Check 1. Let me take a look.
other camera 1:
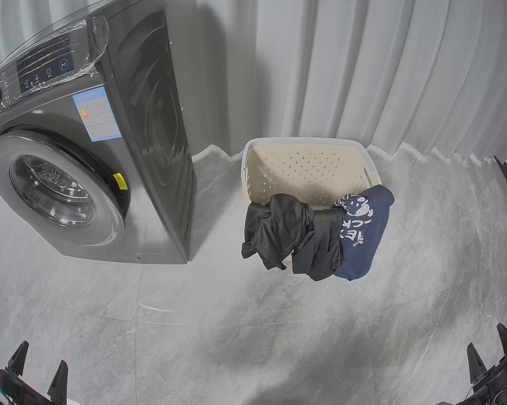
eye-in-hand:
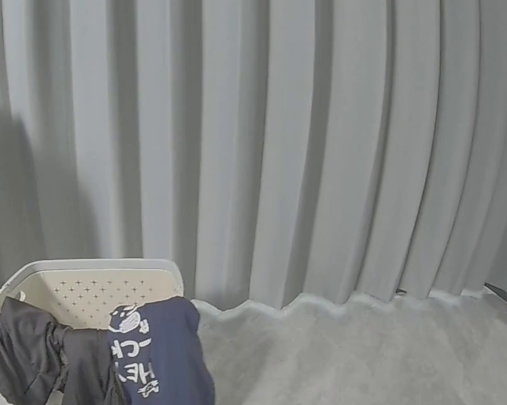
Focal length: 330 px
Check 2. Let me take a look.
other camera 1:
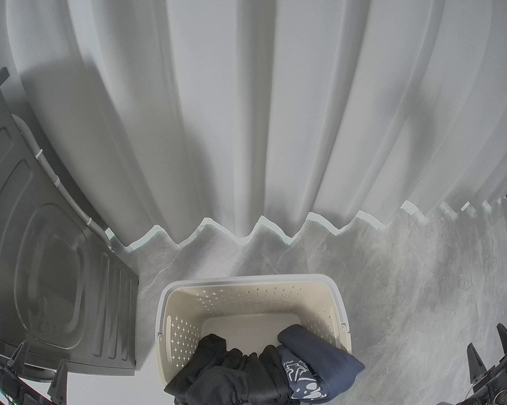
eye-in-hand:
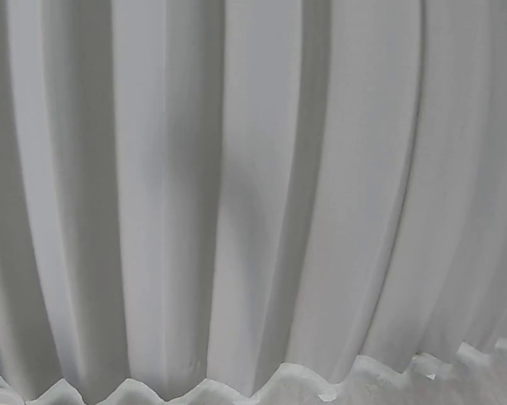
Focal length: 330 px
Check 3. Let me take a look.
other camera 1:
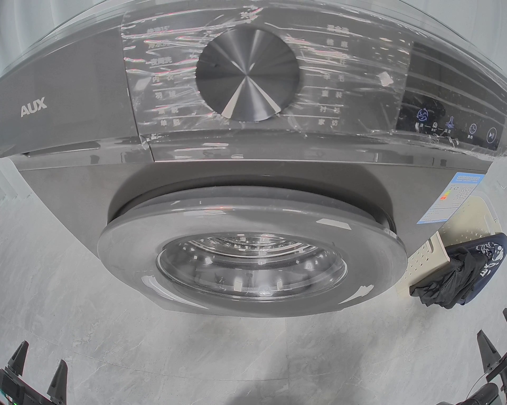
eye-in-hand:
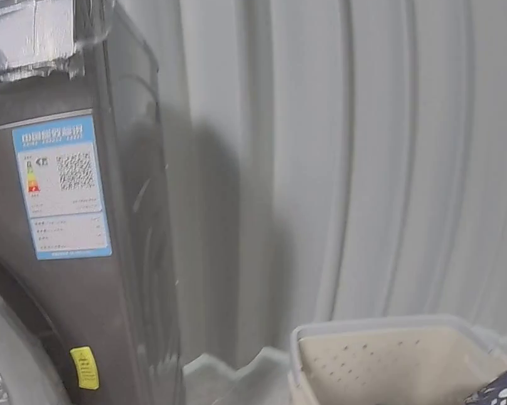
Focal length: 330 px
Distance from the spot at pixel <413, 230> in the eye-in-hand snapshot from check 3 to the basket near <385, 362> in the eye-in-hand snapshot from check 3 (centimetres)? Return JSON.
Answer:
{"answer_cm": 45.6}
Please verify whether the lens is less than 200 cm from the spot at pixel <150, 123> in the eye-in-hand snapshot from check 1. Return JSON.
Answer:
{"answer": true}
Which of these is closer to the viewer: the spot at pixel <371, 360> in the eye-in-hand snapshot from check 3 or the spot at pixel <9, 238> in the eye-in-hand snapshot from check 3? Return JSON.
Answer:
{"answer": "spot at pixel <9, 238> in the eye-in-hand snapshot from check 3"}
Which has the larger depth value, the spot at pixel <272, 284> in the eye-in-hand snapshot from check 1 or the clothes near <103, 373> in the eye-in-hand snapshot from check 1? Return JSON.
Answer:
{"answer": "spot at pixel <272, 284> in the eye-in-hand snapshot from check 1"}
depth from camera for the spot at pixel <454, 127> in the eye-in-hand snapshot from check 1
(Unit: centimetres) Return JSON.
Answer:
{"answer_cm": 117.3}
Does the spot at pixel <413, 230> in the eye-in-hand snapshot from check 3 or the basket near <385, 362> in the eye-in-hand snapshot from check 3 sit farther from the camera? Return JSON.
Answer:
{"answer": "spot at pixel <413, 230> in the eye-in-hand snapshot from check 3"}
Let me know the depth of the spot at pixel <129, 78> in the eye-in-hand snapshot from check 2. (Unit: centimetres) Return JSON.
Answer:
{"answer_cm": 54.4}
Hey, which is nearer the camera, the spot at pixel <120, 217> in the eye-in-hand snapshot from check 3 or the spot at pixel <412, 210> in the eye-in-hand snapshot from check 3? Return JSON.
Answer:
{"answer": "spot at pixel <120, 217> in the eye-in-hand snapshot from check 3"}
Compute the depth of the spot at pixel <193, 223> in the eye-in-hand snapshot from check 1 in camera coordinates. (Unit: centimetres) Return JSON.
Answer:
{"answer_cm": 106.1}
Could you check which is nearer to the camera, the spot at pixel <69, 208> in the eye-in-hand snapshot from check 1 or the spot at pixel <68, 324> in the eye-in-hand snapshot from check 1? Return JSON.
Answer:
{"answer": "spot at pixel <68, 324> in the eye-in-hand snapshot from check 1"}
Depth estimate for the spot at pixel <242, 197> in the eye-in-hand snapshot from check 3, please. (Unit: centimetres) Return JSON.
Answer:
{"answer_cm": 76.0}
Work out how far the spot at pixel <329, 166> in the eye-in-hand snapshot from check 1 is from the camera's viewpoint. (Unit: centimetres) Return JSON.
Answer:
{"answer_cm": 116.1}
